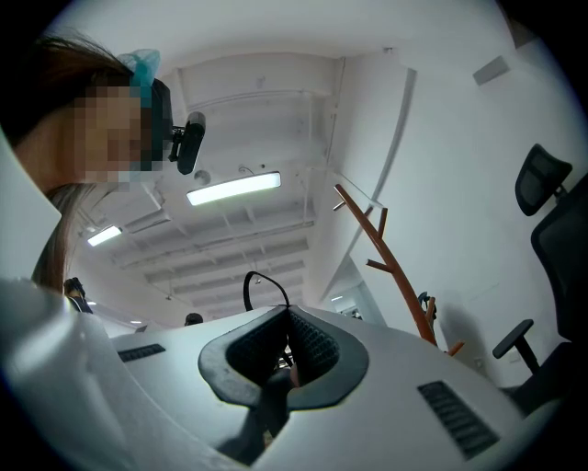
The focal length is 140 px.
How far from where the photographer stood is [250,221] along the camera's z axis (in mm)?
2768

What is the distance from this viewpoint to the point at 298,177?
2.237 meters

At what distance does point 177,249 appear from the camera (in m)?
2.499

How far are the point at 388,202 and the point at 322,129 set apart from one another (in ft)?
4.510

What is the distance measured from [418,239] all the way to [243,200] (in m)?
2.451

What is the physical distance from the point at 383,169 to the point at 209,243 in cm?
321.6

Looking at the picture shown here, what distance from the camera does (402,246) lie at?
42.46 inches

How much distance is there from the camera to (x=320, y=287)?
3.817m

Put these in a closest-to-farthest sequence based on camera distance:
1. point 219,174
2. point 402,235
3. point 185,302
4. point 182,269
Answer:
1. point 402,235
2. point 219,174
3. point 182,269
4. point 185,302

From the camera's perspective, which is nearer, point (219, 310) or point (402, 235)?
point (402, 235)

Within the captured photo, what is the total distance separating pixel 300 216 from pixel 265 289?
10.534 ft

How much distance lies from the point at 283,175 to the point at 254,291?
4.061 metres

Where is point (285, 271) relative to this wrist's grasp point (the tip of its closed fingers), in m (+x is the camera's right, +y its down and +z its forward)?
(-0.280, 1.161, 4.518)

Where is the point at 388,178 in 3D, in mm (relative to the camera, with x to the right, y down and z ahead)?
(858, -528, 1066)

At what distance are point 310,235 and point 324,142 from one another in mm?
2248

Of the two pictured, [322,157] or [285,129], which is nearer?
[285,129]

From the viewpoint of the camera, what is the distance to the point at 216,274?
12.956ft

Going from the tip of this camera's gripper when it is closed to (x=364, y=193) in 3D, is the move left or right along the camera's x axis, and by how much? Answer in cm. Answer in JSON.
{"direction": "right", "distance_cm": 77.4}

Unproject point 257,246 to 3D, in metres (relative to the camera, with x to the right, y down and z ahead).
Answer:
(-0.907, 0.251, 3.426)

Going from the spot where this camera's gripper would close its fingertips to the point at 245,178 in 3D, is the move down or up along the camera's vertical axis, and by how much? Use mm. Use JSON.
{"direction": "up", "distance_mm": 729}

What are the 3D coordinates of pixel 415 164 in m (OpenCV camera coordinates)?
(0.913, -0.539, 0.770)

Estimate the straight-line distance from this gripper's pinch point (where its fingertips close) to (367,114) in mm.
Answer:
1631

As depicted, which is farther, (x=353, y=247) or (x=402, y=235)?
(x=353, y=247)

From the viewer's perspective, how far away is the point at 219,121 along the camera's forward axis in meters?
1.280

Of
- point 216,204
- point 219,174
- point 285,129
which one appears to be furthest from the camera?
point 216,204

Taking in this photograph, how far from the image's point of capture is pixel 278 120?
4.801 feet

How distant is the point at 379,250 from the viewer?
1.195ft
